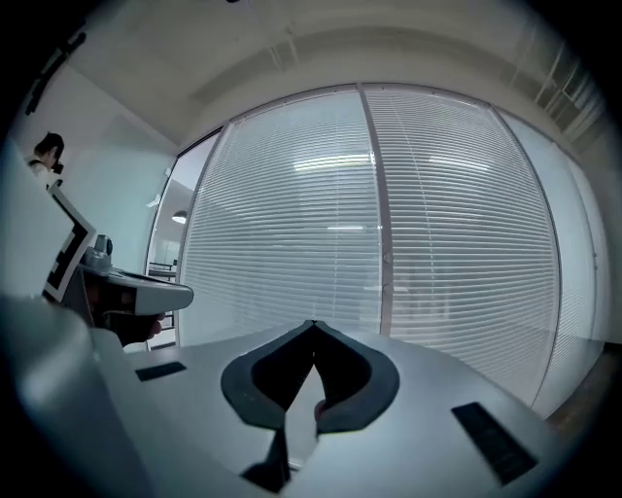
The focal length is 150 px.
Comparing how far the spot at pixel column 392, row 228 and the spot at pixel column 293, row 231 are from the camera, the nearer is the spot at pixel column 392, row 228.
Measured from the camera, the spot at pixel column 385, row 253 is 42.3 cm away.
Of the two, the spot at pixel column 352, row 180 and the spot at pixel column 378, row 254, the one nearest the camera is the spot at pixel column 378, row 254.
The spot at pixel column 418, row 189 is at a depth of 43.0 cm.
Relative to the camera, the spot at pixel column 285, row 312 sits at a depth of 48.6 cm.
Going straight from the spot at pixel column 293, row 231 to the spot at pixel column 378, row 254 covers 31.2 cm.
